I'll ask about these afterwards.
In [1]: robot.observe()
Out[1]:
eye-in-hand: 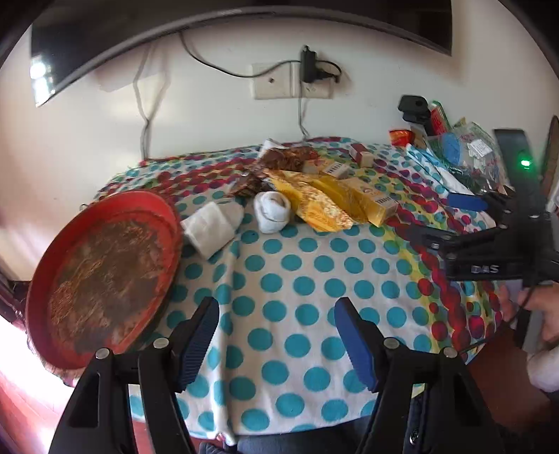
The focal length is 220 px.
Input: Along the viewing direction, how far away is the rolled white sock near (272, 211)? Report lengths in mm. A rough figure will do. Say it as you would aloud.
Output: two hundred thirty-six millimetres
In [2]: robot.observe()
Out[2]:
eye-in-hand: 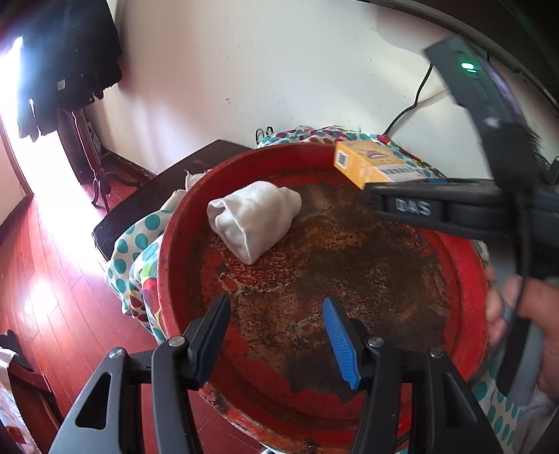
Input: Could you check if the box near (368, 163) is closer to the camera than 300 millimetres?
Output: yes
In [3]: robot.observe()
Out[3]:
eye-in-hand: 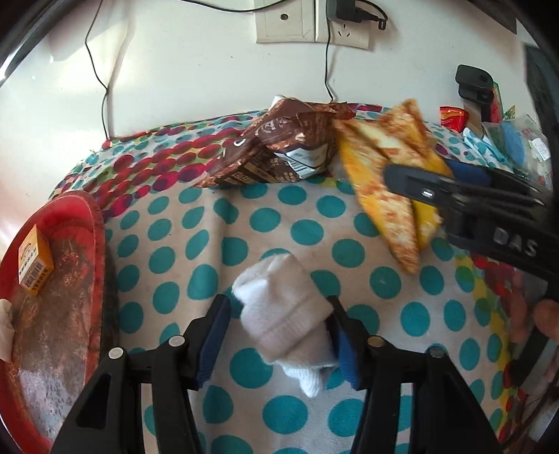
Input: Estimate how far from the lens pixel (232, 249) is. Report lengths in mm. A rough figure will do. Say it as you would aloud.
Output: one hundred fifty-one millimetres
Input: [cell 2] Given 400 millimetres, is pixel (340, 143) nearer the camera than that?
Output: yes
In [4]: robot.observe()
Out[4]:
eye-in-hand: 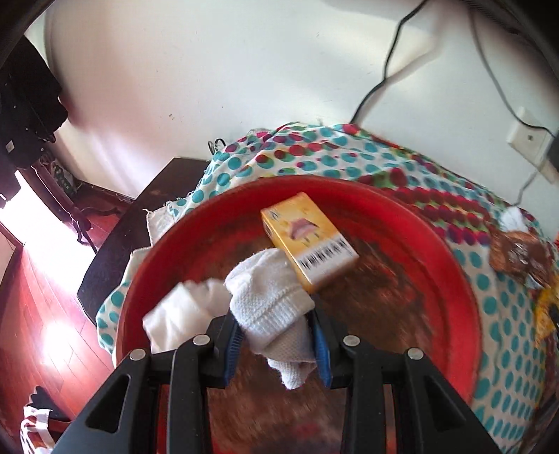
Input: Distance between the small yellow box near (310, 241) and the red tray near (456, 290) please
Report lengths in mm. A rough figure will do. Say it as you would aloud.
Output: one hundred fifty-nine millimetres
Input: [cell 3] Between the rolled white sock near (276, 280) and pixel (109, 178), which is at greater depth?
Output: pixel (109, 178)
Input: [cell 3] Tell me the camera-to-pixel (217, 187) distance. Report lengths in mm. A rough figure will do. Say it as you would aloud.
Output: one hundred seventy-seven millimetres
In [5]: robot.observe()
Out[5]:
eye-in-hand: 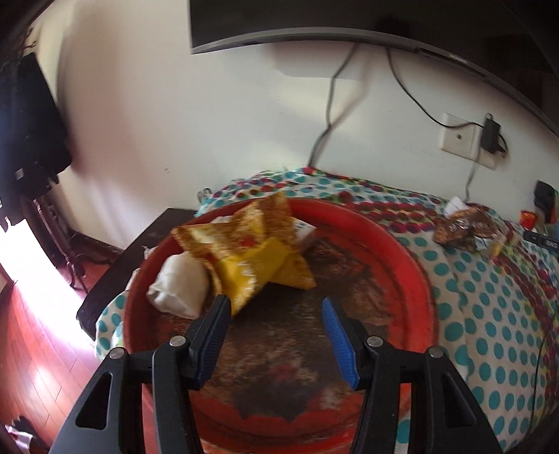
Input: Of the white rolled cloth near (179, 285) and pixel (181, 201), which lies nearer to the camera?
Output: the white rolled cloth near (179, 285)
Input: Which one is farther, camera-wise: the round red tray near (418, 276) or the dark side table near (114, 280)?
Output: the dark side table
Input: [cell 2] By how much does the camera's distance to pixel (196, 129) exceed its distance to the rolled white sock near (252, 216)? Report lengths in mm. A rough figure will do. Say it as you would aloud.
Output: five hundred thirty-five millimetres
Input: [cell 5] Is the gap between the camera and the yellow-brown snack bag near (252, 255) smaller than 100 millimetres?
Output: no
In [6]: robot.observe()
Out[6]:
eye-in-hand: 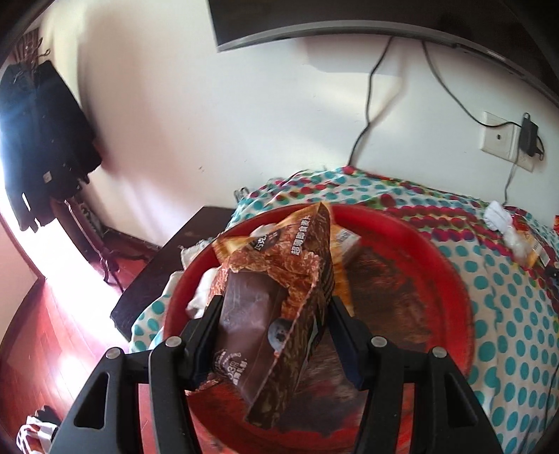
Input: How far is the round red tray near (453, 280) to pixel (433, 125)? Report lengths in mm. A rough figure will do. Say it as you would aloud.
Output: three hundred seven millimetres
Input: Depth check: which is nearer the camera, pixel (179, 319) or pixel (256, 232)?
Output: pixel (179, 319)
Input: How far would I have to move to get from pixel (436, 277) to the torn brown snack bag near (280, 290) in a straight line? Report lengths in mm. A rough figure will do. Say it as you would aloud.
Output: two hundred twenty-six millimetres
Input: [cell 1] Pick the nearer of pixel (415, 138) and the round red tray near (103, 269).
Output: the round red tray near (103, 269)
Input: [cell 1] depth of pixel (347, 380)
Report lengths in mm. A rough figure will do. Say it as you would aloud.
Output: one hundred fifty-five millimetres
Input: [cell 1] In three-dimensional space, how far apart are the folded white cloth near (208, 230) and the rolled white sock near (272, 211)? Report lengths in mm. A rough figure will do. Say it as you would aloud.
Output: seventy-seven millimetres
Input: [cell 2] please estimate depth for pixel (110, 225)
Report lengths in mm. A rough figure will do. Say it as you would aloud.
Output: three hundred eighty-one millimetres
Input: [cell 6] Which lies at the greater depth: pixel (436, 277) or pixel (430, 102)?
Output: pixel (430, 102)
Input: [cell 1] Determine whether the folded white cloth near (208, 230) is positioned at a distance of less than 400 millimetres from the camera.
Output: yes
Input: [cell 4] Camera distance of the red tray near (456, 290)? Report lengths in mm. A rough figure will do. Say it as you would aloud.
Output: one hundred fifty-four millimetres
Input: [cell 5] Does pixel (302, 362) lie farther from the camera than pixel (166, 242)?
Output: no
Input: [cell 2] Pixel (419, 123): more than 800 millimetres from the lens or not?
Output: no
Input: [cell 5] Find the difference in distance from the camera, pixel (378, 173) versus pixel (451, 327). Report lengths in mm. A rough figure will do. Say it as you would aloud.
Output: two hundred seventy-seven millimetres
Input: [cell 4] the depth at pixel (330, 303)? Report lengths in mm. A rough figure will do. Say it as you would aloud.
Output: one hundred eighty-one millimetres
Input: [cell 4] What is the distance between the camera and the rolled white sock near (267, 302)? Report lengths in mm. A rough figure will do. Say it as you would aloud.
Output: ninety-six millimetres
